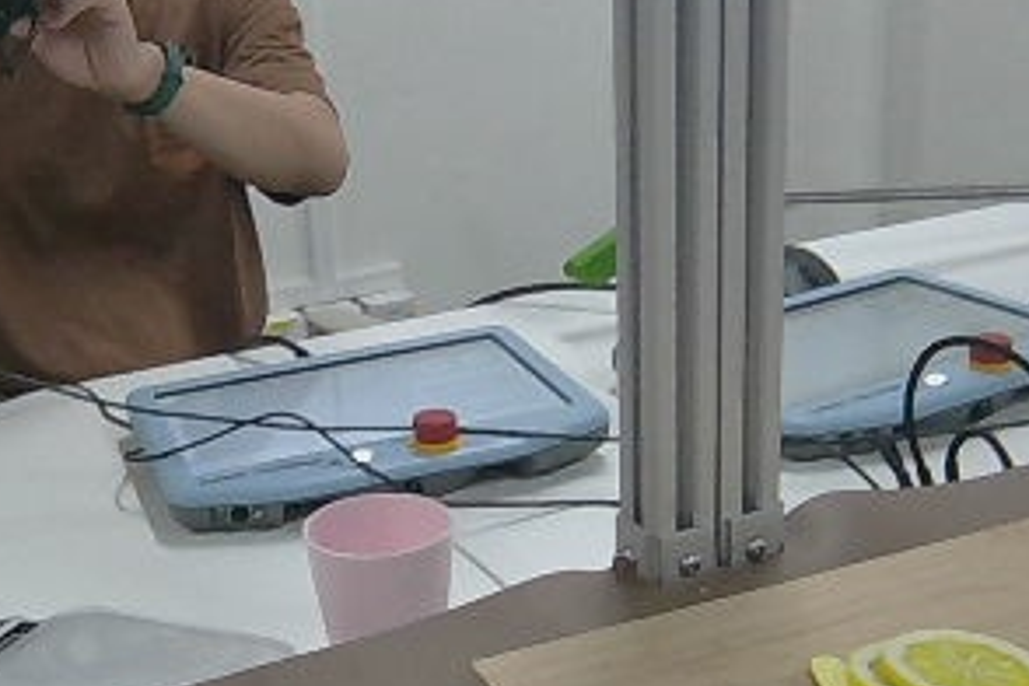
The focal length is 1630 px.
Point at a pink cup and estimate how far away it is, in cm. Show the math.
Location: (379, 547)
Edges: (312, 576), (449, 545)
Size in the image = √((449 - 312)² + (576 - 545)²) = 140 px
Physical size ≈ 6.8 cm
Depth = focal length · physical size / size in the image = 1630 · 6.8 / 140 = 79.2 cm
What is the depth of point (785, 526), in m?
0.709
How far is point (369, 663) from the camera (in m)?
0.637
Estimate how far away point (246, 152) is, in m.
1.401
